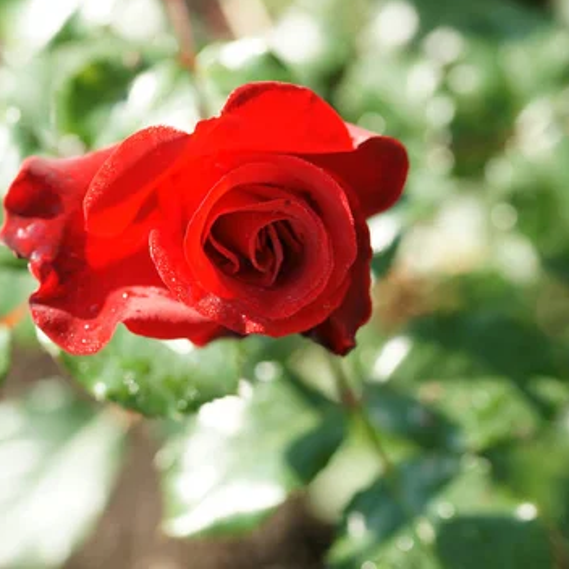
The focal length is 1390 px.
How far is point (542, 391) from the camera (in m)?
0.386
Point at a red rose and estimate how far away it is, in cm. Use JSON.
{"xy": [210, 225], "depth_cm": 26.5}
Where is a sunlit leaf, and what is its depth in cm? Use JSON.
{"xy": [246, 458], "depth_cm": 35.1}
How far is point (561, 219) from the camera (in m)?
0.438
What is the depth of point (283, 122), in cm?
26.6
